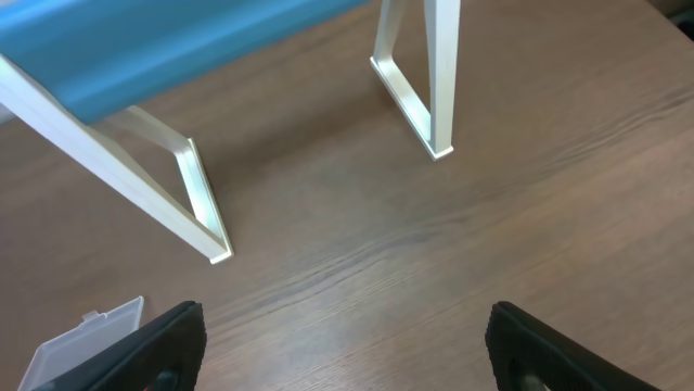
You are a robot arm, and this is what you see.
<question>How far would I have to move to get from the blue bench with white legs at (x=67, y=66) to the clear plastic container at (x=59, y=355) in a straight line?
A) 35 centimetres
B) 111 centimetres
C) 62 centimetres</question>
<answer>A)</answer>
